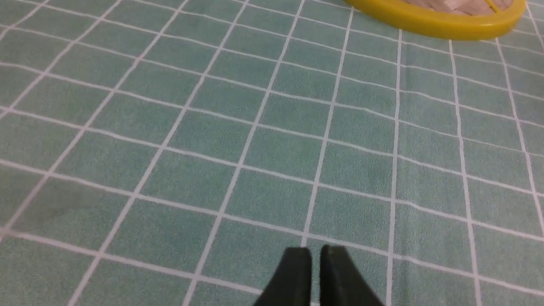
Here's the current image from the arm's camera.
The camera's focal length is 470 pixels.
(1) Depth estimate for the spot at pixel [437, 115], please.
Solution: 35.5 centimeters
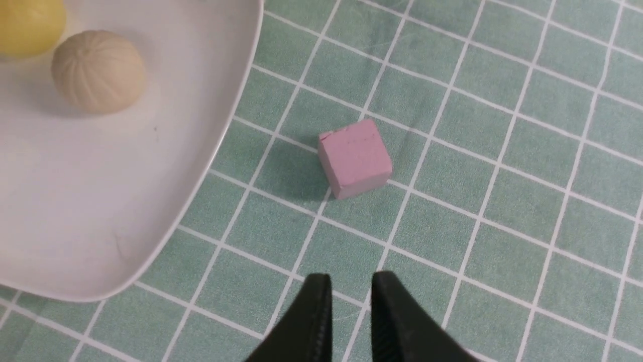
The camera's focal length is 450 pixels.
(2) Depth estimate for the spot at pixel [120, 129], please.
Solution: 29.9 centimeters
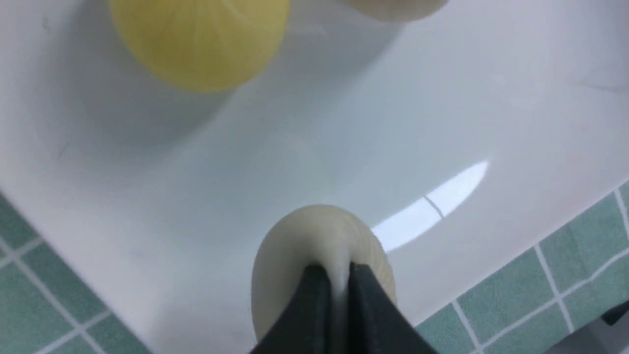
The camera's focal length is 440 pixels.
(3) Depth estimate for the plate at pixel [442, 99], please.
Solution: 19.0 centimeters
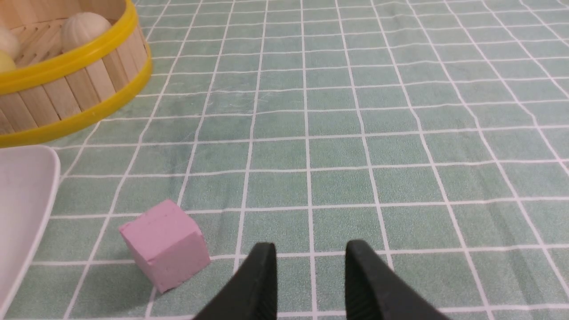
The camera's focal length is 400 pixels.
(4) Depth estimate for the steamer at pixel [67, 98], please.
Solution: 36.1 centimeters
